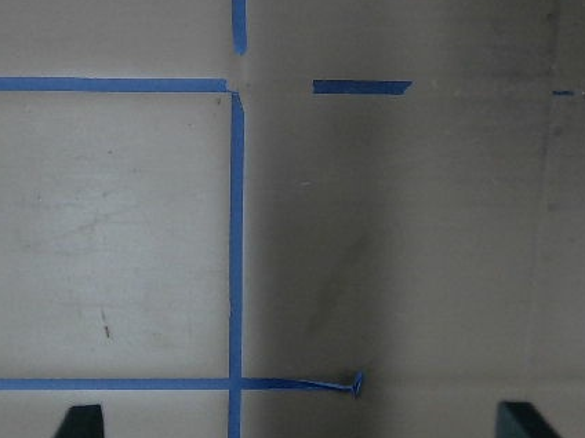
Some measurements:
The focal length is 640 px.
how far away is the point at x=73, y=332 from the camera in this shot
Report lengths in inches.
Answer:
19.9 in or so.
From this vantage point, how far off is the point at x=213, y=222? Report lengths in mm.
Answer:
493 mm, roughly.
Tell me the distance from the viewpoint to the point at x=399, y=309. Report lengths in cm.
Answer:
The depth is 52.2 cm.
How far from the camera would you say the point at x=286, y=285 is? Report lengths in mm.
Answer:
Approximately 510 mm.
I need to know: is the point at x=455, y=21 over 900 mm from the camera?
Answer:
No
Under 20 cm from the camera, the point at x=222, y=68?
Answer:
No
